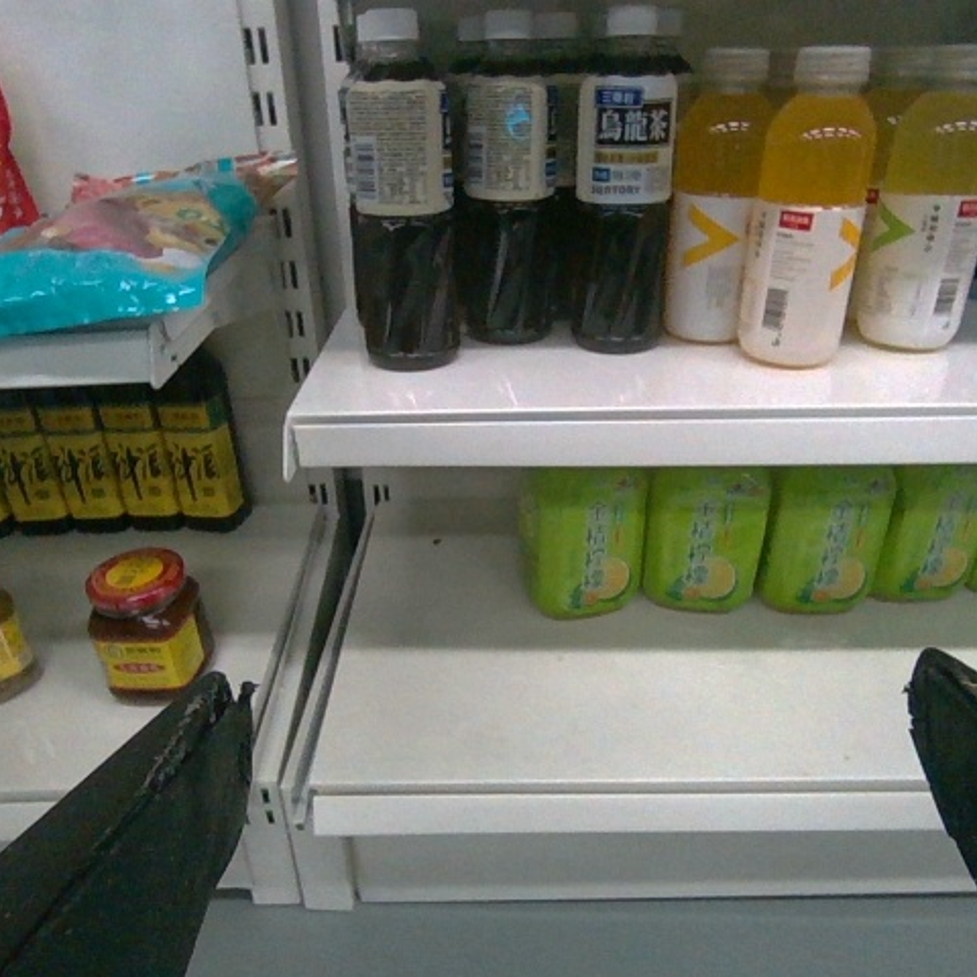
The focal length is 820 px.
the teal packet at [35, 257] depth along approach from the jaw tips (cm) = 37.1
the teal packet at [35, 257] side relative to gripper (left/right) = left
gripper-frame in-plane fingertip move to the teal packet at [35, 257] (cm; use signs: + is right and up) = [-25.1, -4.1]
